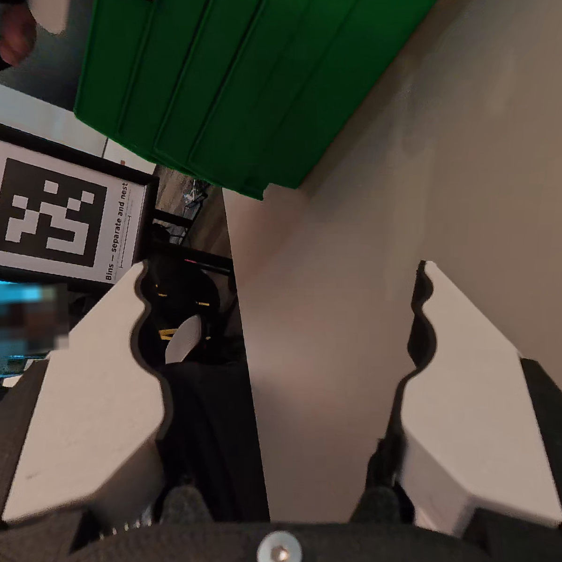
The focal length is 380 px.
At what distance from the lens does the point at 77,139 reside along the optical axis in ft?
15.877

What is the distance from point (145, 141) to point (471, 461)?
285 millimetres

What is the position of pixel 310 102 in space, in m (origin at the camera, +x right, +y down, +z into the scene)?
(0.022, -0.129, 0.280)

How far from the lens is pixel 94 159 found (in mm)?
695

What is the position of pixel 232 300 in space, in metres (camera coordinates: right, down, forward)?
(-0.296, 0.130, 2.351)

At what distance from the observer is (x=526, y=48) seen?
18.8cm

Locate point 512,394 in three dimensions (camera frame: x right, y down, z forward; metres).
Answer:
(0.048, 0.024, 0.076)

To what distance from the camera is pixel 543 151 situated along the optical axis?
0.170 m

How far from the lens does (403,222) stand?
231mm

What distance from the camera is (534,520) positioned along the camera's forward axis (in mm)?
56

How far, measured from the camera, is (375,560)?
0.047 m

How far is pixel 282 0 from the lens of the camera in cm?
22.6

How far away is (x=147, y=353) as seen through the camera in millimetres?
96

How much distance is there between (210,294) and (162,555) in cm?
182.0
